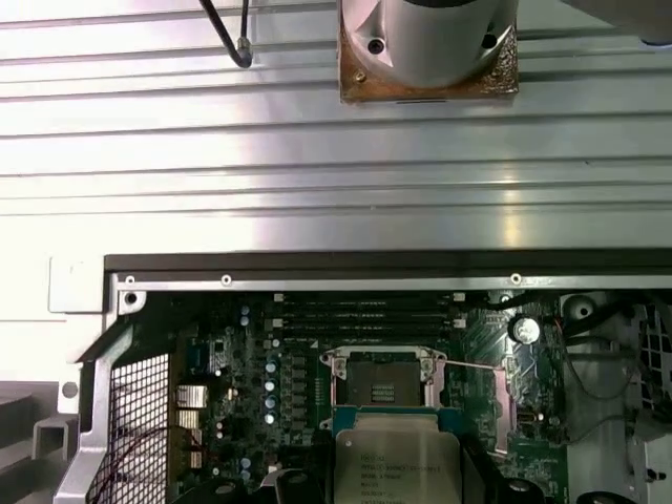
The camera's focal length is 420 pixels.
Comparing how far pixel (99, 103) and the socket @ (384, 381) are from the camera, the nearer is the socket @ (384, 381).
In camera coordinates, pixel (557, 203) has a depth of 0.358m.
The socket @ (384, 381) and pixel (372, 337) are 0.036m apart.
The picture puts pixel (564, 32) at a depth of 0.369m.
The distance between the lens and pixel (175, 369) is 0.322m.
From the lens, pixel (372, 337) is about 0.338m away.
